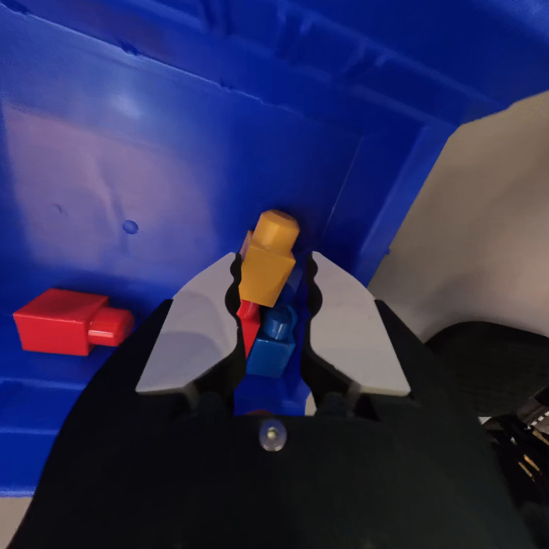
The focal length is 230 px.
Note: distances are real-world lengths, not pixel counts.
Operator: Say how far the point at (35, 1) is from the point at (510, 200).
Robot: Straight line: 11.4 inches.
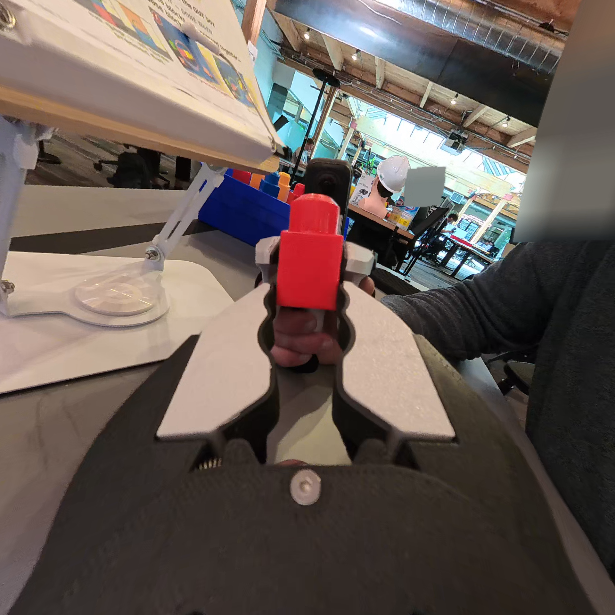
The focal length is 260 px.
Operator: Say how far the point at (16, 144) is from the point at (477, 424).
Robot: Straight line: 8.2 inches.
